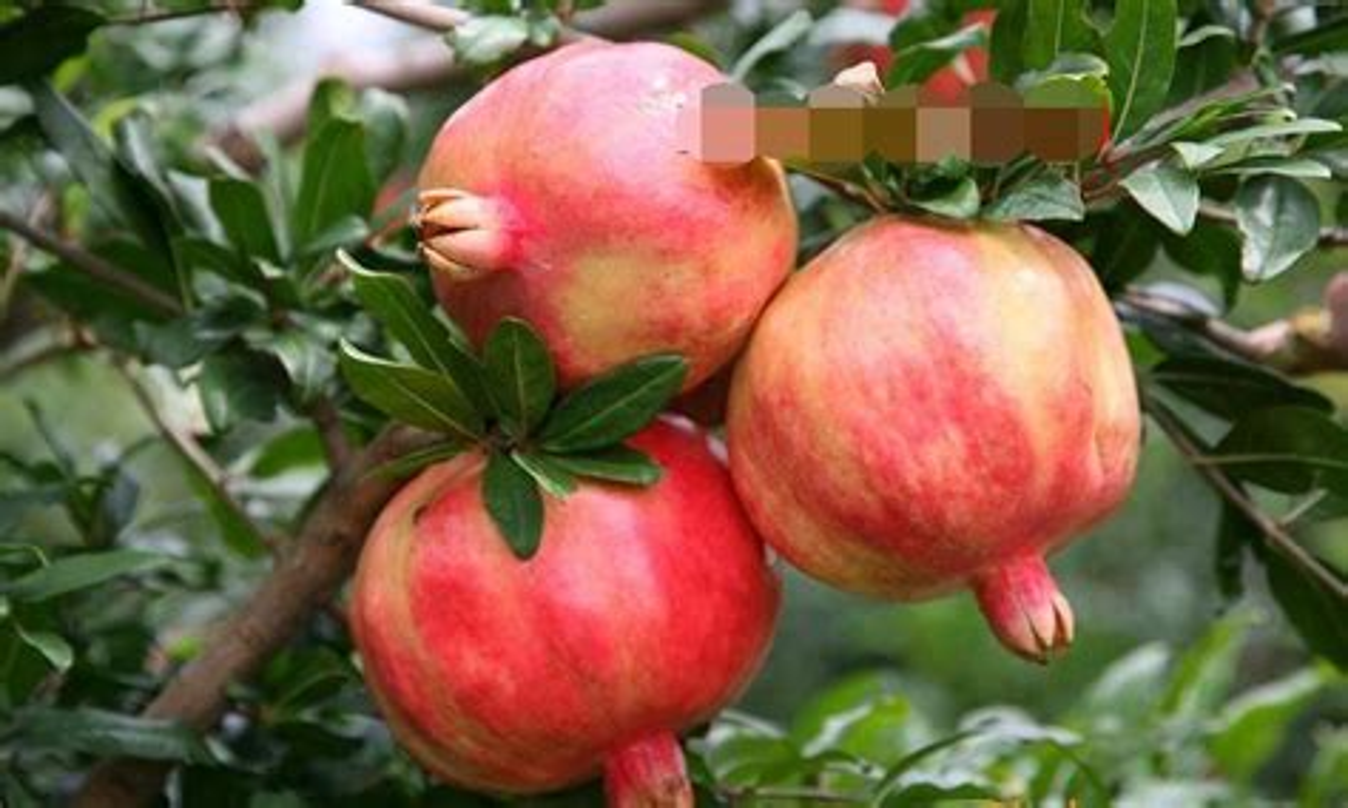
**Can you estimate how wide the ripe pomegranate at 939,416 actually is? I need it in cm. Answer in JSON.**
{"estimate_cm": 9.1}

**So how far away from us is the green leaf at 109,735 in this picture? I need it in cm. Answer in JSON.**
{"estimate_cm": 74.8}

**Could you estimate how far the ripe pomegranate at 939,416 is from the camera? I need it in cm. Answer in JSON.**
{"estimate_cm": 65.3}

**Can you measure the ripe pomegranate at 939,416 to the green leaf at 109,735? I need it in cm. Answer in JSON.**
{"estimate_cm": 23.3}

